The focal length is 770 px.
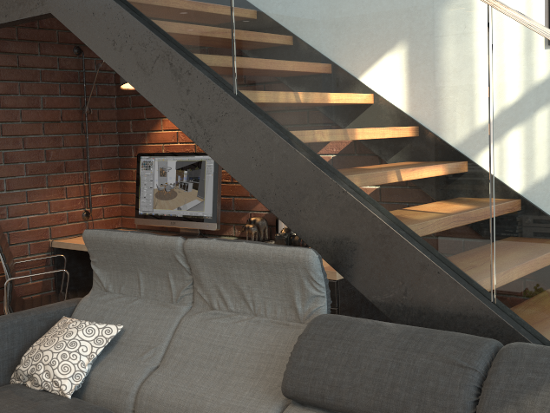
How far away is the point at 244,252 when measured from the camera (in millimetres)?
2841

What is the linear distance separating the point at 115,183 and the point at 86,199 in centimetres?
27

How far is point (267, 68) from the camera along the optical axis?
2938 mm

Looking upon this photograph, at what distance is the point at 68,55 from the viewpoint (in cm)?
492

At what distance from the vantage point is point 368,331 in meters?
2.47

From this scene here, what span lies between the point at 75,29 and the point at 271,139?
4.17 feet

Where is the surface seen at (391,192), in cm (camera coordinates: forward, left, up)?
(266, -40, 5)

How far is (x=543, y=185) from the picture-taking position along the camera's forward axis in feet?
7.68

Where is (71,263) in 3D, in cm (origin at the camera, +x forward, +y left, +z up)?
(497, 133, -37)

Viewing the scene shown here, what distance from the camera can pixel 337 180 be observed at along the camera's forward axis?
9.05 feet

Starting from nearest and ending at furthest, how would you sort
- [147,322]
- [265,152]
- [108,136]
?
1. [265,152]
2. [147,322]
3. [108,136]

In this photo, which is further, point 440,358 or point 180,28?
point 180,28

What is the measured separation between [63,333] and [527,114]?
6.47 ft

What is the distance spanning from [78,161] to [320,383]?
10.1ft

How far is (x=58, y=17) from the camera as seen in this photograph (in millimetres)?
3634

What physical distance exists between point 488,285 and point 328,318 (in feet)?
1.73

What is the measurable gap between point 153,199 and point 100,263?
4.71 ft

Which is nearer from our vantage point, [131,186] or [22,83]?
[22,83]

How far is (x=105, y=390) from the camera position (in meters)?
2.97

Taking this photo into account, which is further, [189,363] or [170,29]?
[170,29]

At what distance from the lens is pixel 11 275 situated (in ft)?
13.5

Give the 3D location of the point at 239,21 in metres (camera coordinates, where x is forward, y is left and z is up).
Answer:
(3.00, 0.14, 0.73)

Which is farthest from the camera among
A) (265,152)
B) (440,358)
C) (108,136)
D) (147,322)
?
(108,136)
